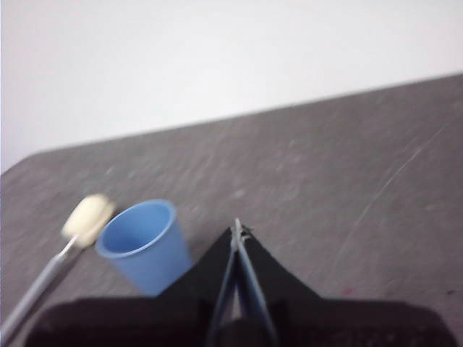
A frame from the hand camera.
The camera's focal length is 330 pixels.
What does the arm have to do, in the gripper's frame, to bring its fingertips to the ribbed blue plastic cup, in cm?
9 cm left; 12 cm down; 15 cm forward

